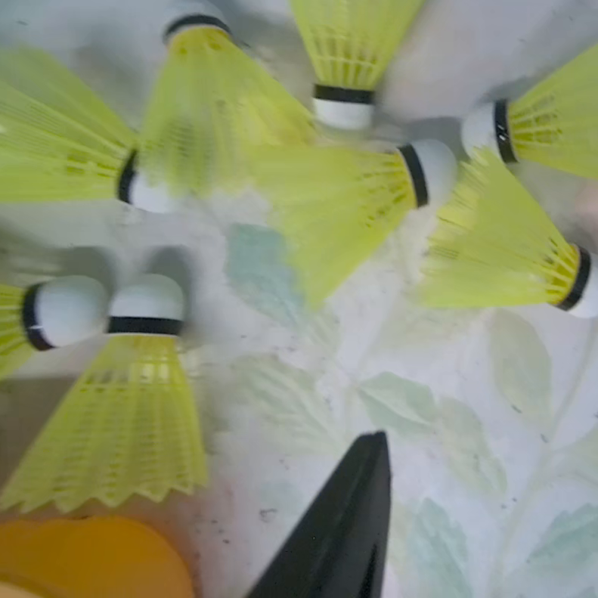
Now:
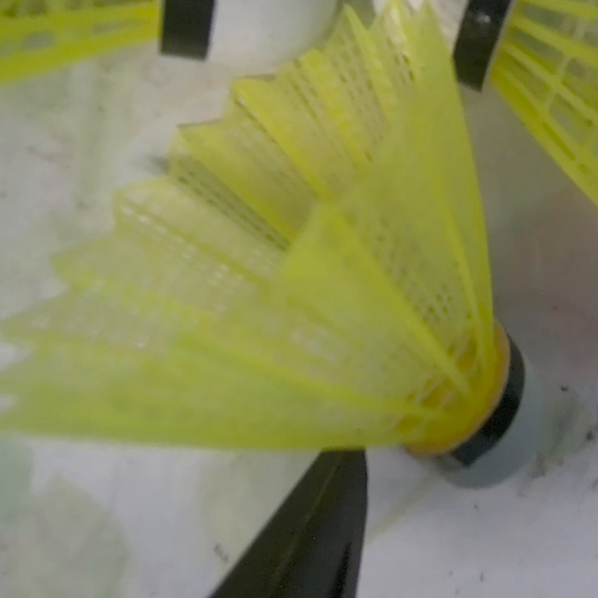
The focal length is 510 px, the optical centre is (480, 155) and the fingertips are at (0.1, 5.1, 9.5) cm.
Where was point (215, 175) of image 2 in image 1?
[443, 247]
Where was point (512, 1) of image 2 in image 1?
[508, 127]
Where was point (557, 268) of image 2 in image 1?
[597, 214]
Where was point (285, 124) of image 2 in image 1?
[458, 215]
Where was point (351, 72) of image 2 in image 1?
[472, 182]
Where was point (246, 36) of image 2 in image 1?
[438, 189]
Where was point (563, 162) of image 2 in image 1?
[569, 170]
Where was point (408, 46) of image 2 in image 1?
[485, 162]
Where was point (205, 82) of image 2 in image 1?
[428, 216]
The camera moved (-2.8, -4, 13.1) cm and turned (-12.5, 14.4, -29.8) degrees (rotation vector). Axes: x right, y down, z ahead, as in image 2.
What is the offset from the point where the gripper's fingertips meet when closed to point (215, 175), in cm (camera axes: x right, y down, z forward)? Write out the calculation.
Match in image 1: (443, 247)
Lens distortion: small, but non-square pixels can throw off triangulation
Depth ~ 9.0 cm
Right of the camera = (x - centre x) * depth / focal length = (215 - 480) * 9.0 / 510 = -4.7 cm
Down from the camera = (y - centre y) * depth / focal length = (175 - 155) * 9.0 / 510 = 0.4 cm
Offset = (right, down, depth) - fingertips = (-4.7, 0.4, 9.0) - (0.1, 5.1, 9.5) = (-4.8, -4.7, -0.5) cm
Would closing now pinch that exact spot? no
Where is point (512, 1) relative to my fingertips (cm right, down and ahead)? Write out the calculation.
Match in image 1: (508, 127)
Lens distortion: small
With the camera's turn undone = (508, 127) rotated by (12.5, -14.4, 29.8) degrees = (423, 1)
Parallax in x = 423 - 512 = -89 px
Pixels from centre = 423 - 480 = -57 px
Depth = (focal length * move right - pixels from centre * move ahead) / parallax = (510 * (-2.8) - (-57) * 13.1) / (-89) = (-1428 - (-746.7)) / (-89) = -681.3 / (-89) = 7.7 cm
Right of the camera = (x - centre x) * depth / focal length = (512 - 480) * 7.7 / 510 = 0.5 cm
Down from the camera = (y - centre y) * depth / focal length = (1 - 155) * 7.7 / 510 = -2.3 cm
Offset = (right, down, depth) - fingertips = (0.5, -2.3, 7.7) - (0.1, 5.1, 9.5) = (0.4, -7.4, -1.8) cm
Would closing now pinch that exact spot? no
